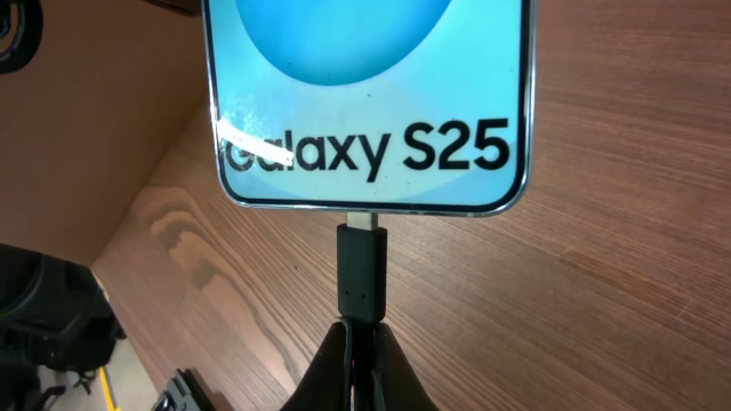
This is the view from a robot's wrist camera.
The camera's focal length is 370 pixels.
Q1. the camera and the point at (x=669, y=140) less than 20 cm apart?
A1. no

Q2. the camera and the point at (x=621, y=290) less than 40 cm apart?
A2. yes

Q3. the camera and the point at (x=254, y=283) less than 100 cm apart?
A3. yes

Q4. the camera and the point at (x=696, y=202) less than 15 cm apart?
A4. no

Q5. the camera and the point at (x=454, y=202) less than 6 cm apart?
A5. no

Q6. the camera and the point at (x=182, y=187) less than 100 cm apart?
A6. yes

